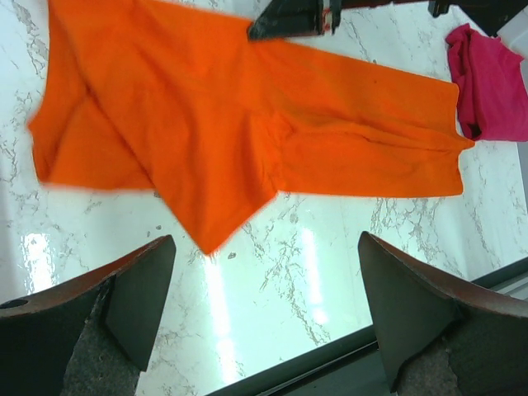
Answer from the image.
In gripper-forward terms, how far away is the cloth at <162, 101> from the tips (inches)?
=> About 8.1 inches, forward only.
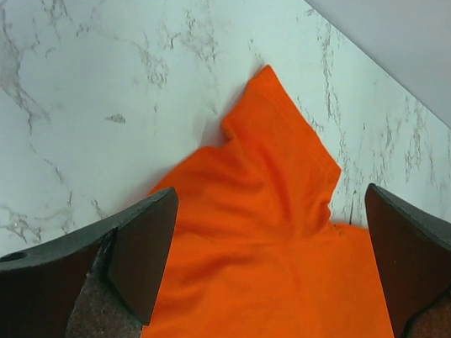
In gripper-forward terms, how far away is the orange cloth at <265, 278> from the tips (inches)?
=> About 0.9 inches, forward only.
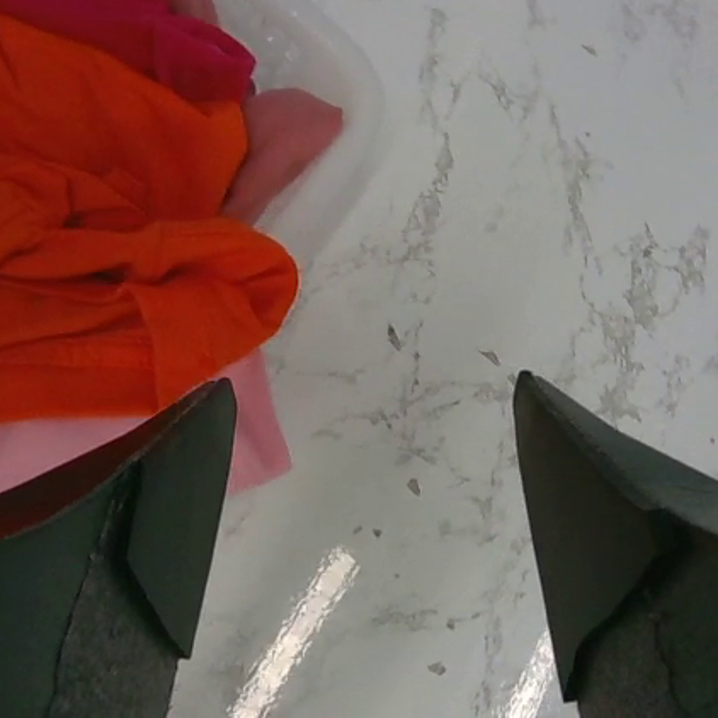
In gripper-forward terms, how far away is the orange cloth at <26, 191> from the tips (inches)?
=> About 4.4 inches, forward only.
